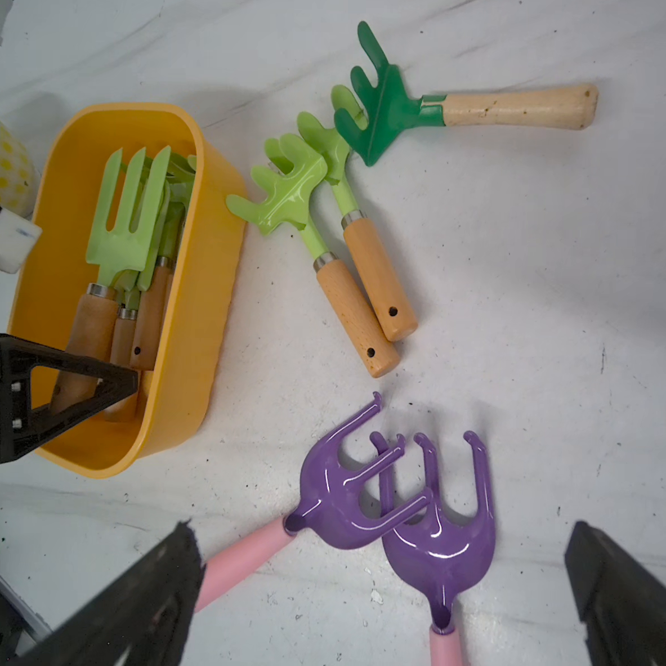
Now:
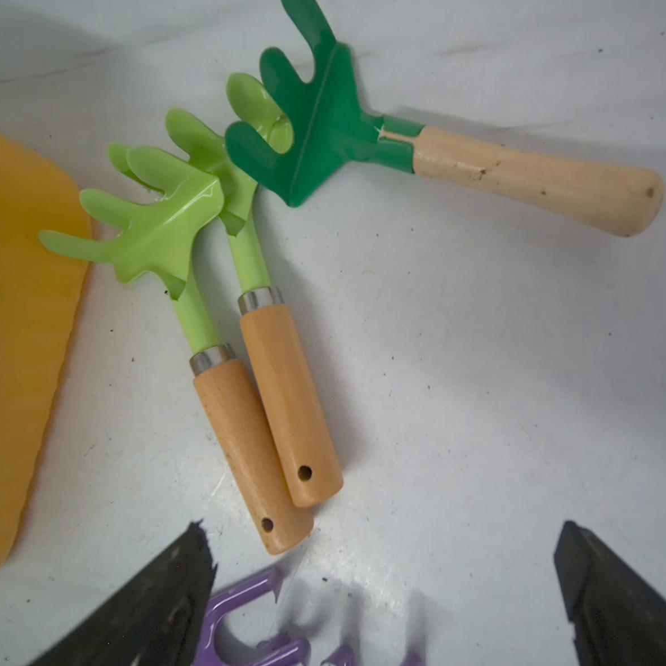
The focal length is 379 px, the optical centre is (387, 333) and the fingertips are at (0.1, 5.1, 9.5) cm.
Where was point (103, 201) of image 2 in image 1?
[262, 173]
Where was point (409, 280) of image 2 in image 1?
[448, 193]
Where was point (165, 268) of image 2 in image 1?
[292, 219]
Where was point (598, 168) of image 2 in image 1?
[556, 89]
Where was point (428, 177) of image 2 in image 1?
[453, 125]
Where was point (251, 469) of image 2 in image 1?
[357, 319]
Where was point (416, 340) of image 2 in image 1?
[457, 231]
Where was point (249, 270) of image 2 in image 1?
[346, 203]
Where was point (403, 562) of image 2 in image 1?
[464, 380]
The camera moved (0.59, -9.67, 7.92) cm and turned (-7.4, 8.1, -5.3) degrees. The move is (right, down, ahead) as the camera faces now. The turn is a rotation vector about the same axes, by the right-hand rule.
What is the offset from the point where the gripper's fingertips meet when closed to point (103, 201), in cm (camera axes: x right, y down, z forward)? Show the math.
Same point in image 1: (262, 173)
Lens distortion: small, but non-square pixels can throw off triangulation
Depth ≈ 16.8 cm
Right of the camera ≈ -12.6 cm
Down from the camera ≈ -5.4 cm
Offset = (right, down, depth) − fingertips = (-12.6, -5.4, 16.8) − (0.1, 5.1, 9.5) = (-12.7, -10.5, 7.3) cm
Between the fingers? no
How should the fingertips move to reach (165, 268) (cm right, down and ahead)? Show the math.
Same point in image 1: (292, 219)
Lens distortion: small
Without the rotation = (292, 219) rotated by (7.4, -8.1, 5.3) degrees = (241, 144)
Disparity in y = 144 − 268 = -124 px
Pixels from centre = 144 − 333 = -189 px
Depth = (focal length × move down − pixels from centre × move ahead) ÷ disparity = (379 × (-9.67) − (-189) × 7.92) ÷ (-124) = (-3664.93 − (-1496.88)) ÷ (-124) = -2168.05 ÷ (-124) = 17.5 cm
Right of the camera ≈ -10.3 cm
Down from the camera ≈ -2.8 cm
Offset = (right, down, depth) − fingertips = (-10.3, -2.8, 17.5) − (0.1, 5.1, 9.5) = (-10.4, -7.9, 8.0) cm
Between the fingers? no
